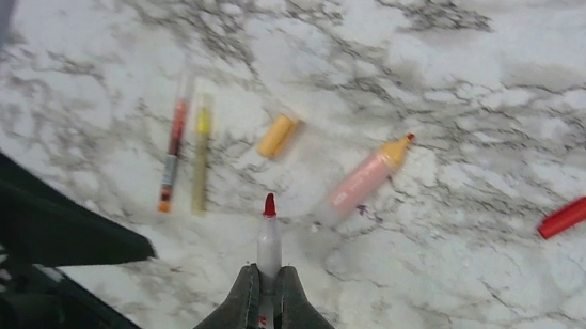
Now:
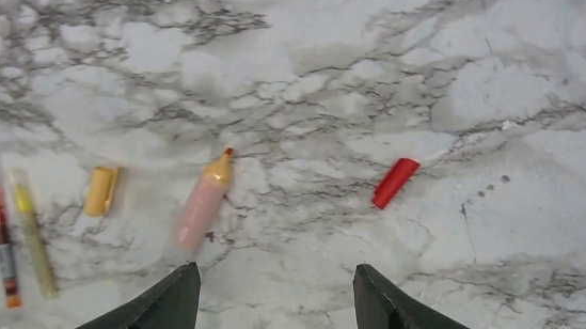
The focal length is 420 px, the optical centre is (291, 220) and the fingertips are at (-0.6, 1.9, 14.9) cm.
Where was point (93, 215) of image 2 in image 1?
[263, 155]
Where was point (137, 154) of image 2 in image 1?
[319, 113]
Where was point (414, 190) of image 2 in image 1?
out of view
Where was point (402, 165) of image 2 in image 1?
[583, 203]
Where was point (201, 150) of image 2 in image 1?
[381, 127]
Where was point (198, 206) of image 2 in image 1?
[363, 178]
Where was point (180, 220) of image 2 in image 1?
[340, 185]
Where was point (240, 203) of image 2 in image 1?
[401, 188]
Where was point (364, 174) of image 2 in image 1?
[538, 200]
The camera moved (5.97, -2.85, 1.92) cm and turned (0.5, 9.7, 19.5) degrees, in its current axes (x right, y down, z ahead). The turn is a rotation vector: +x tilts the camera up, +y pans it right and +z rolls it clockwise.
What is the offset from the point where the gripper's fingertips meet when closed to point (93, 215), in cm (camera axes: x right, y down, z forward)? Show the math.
Match in image 1: (263, 155)
Lens distortion: small
With the camera's turn undone = (263, 155) rotated by (-0.5, -9.7, -19.5) degrees = (171, 182)
Parallax in x = 171 − 93 = 78 px
Pixels from centre = 171 − 291 = -120 px
Depth = (focal length × move right − pixels from centre × move ahead) ÷ parallax = (420 × 5.97 − (-120) × 1.92) ÷ 78 = (2507.4 − (-230.4)) ÷ 78 = 2737.8 ÷ 78 = 35.1 cm
Right of the camera ≈ -16.7 cm
Down from the camera ≈ -0.5 cm
Offset = (right, down, depth) − fingertips = (-16.7, -0.5, 35.1) − (-0.6, 1.9, 14.9) = (-16.1, -2.4, 20.2) cm
Between the fingers? no
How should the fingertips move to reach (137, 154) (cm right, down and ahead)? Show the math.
Match in image 1: (319, 113)
Lens distortion: small
With the camera's turn undone = (319, 113) rotated by (-0.5, -9.7, -19.5) degrees = (212, 125)
Parallax in x = 212 − 137 = 75 px
Pixels from centre = 212 − 291 = -79 px
Depth = (focal length × move right − pixels from centre × move ahead) ÷ parallax = (420 × 5.97 − (-79) × 1.92) ÷ 75 = (2507.4 − (-151.68)) ÷ 75 = 2659.08 ÷ 75 = 35.5 cm
Right of the camera = (x − centre x) × depth ÷ focal length = (137 − 291) × 35.5 ÷ 420 = -13.0 cm
Down from the camera = (y − centre y) × depth ÷ focal length = (154 − 220) × 35.5 ÷ 420 = -5.6 cm
Offset = (right, down, depth) − fingertips = (-13.0, -5.6, 35.5) − (-0.6, 1.9, 14.9) = (-12.4, -7.5, 20.6) cm
Between the fingers? no
